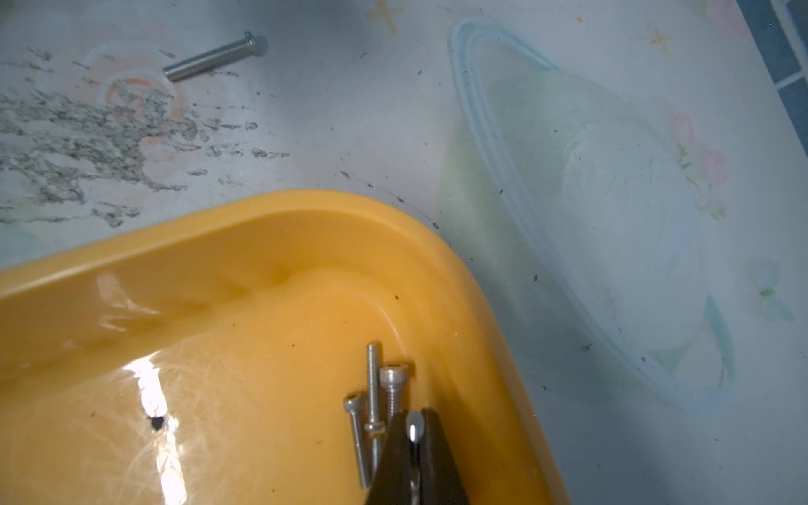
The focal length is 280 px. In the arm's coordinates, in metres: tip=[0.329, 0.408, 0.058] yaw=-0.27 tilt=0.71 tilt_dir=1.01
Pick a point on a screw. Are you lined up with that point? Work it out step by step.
Screw: at (415, 426)
Where the gripper would land if lowered vertically: (392, 400)
Offset right in the image ≈ -0.001 m
Offset up in the image ≈ 0.002 m
Image right, in the arm's axes = (cos(yaw), sin(yaw)) = (cos(-0.27), sin(-0.27)) = (0.964, -0.267)
Image up, in the arm's axes = (-sin(yaw), cos(yaw)) = (0.267, 0.964)
Move = offset right × image right + offset up × image up = -0.001 × (0.964, -0.267) + 0.002 × (0.267, 0.964) = (0.000, 0.002) m
New position = tip + move = (0.329, 0.408) + (0.000, 0.002) = (0.329, 0.410) m
Distance to move = √(0.000² + 0.002²) = 0.002 m
Lined up (within 0.02 m)? 0.002 < 0.02, so yes
